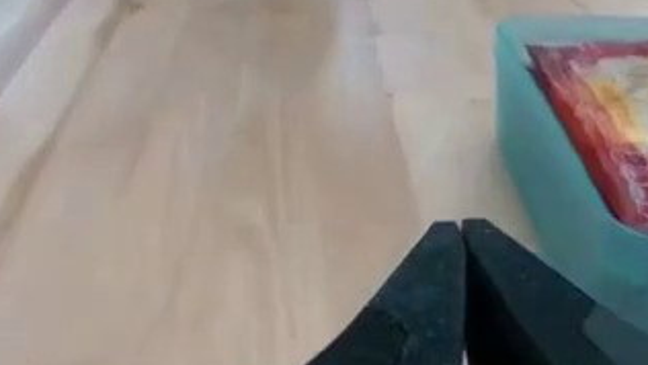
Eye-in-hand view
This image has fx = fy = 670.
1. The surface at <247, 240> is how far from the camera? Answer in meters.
Approximately 0.301 m.
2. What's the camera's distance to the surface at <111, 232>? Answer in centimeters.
Depth: 30.7 cm.
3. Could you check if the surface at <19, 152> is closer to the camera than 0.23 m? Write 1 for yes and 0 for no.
0
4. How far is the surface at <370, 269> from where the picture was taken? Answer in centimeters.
Depth: 28.6 cm.
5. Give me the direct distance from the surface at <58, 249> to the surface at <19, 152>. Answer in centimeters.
Roughly 8.5 cm.
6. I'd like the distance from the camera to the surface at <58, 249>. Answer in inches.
I'd estimate 11.8 in.
